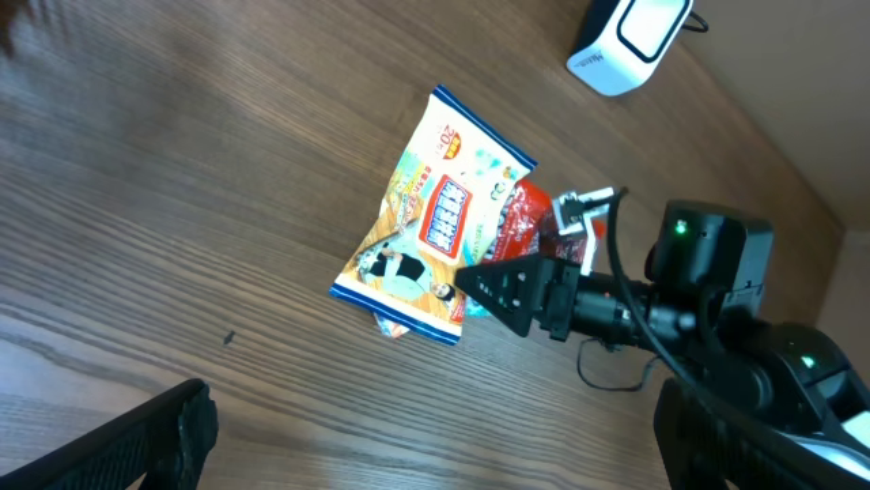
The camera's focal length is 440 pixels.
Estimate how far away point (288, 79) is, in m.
0.386
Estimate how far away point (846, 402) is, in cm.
26.7
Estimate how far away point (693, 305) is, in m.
0.323
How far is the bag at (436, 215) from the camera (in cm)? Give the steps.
Real size ≈ 12.0 cm
Edge pixels: (387, 190), (490, 243)
Size in pixels = √((490 - 387)² + (243 - 190)²) = 116 px
Depth = focal length · real size / size in pixels = 440 · 12.0 / 116 = 45.5 cm
